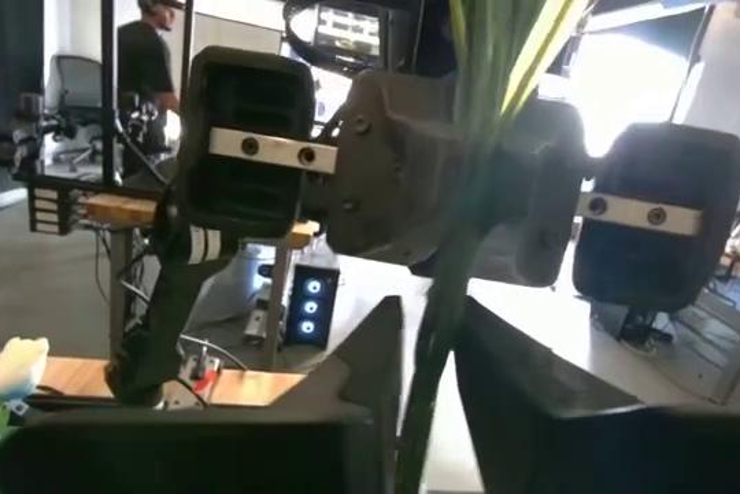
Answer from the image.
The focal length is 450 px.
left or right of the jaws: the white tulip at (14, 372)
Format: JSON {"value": "left"}
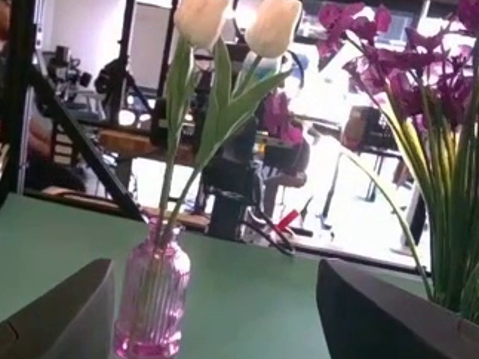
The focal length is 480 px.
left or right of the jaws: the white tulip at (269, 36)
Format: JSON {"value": "right"}
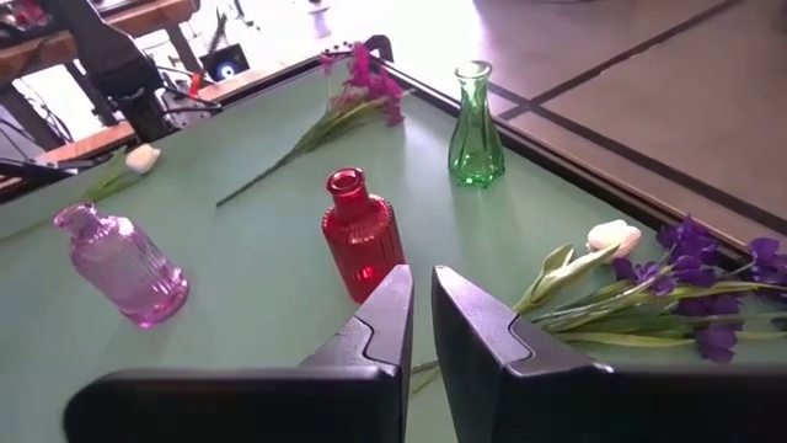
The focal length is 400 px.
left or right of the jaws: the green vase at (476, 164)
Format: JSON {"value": "right"}
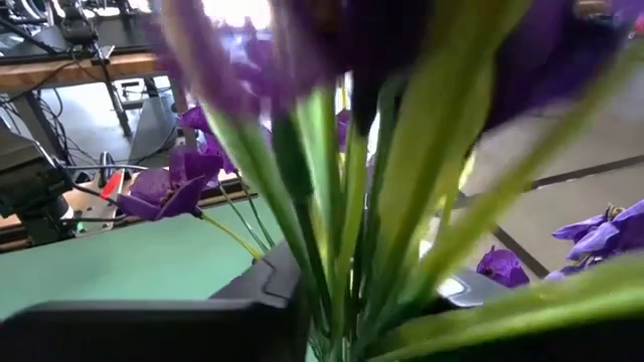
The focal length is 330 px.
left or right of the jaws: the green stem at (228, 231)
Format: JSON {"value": "left"}
